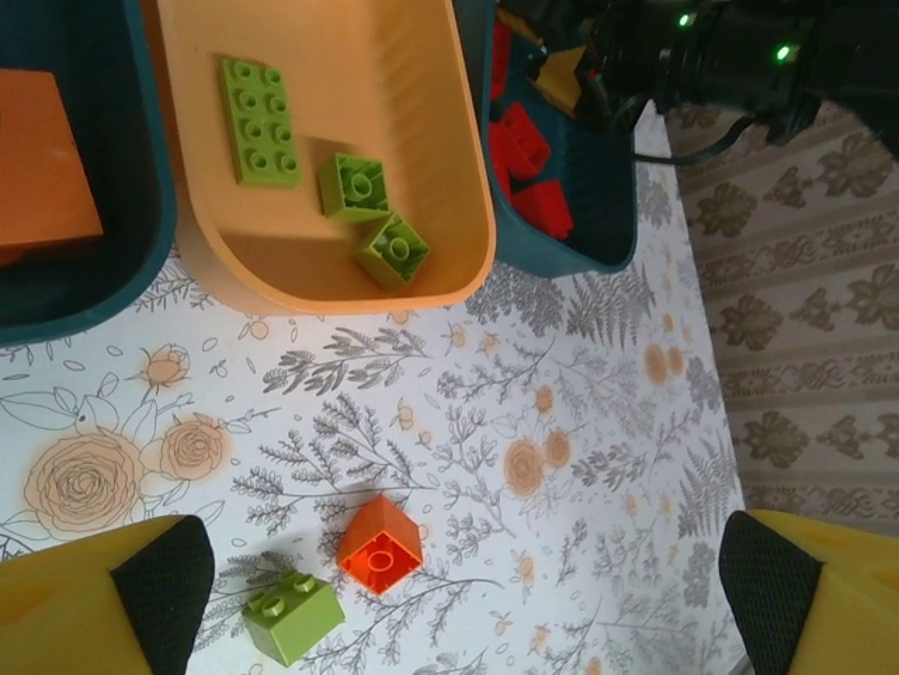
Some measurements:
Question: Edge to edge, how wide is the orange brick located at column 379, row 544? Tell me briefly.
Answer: 4.2 cm, roughly.

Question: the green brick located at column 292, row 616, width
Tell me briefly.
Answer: Around 4.2 cm across.

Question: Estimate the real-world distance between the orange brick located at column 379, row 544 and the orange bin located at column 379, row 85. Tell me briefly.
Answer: Estimated: 27.6 cm.

